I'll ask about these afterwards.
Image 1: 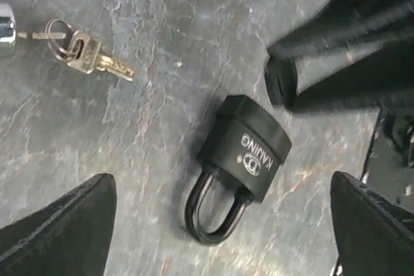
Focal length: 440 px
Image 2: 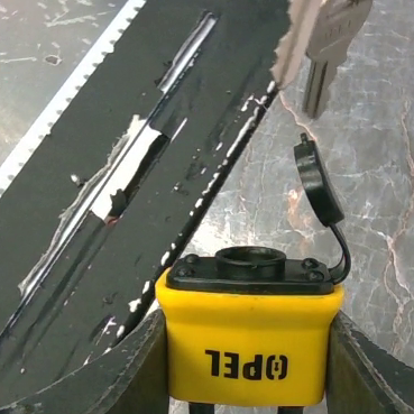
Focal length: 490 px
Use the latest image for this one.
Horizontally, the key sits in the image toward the right.
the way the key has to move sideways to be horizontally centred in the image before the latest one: right.
